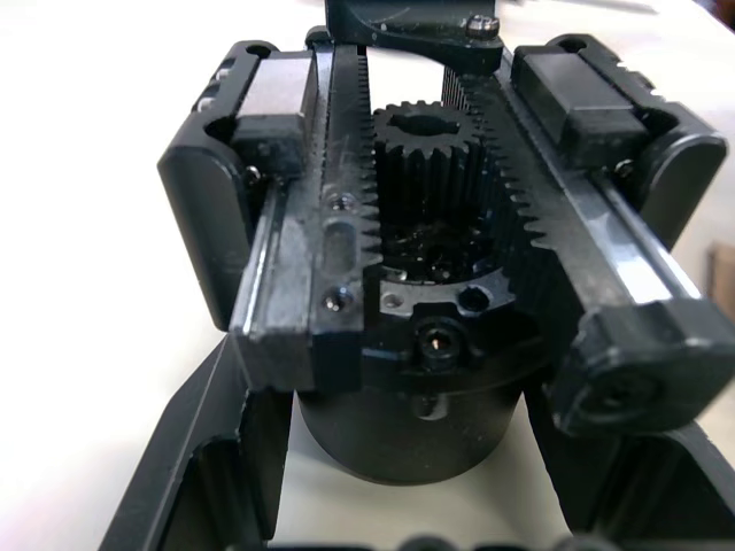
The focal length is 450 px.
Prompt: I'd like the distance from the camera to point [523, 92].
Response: 6.3 centimetres.

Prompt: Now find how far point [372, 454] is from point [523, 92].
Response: 6.1 centimetres.

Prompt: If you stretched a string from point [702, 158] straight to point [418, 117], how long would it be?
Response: 3.8 centimetres.

